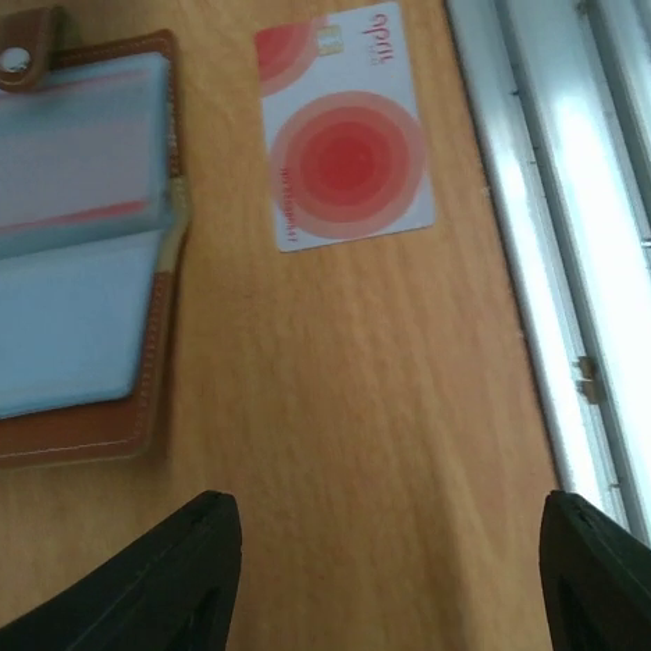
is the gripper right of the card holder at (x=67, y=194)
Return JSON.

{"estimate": true}

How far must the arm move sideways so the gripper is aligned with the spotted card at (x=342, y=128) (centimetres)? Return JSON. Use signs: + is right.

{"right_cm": -2}

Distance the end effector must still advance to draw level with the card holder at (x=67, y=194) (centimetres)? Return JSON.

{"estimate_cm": 11}

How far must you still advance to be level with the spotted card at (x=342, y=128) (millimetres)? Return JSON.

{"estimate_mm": 127}

